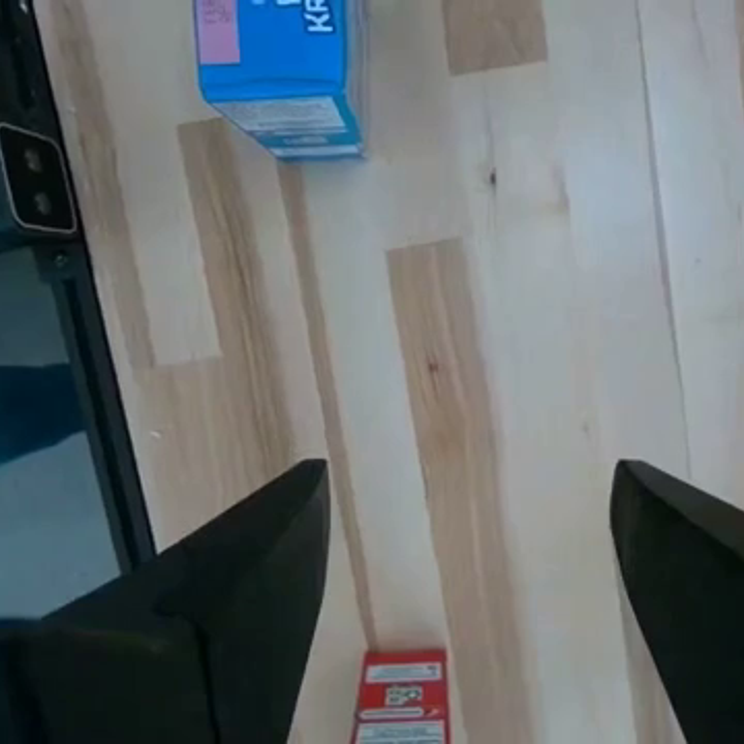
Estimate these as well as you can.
- jaws-to-red box at (401,699) translation (centimetres; positive means right and up and forward): [-1.6, -19.0, 13.8]
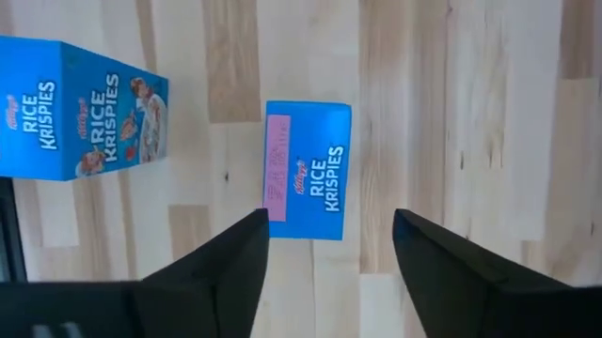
- jaws-to-blue box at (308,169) translation (centimetres; count right and up and forward as positive): [-0.9, 0.2, 4.9]
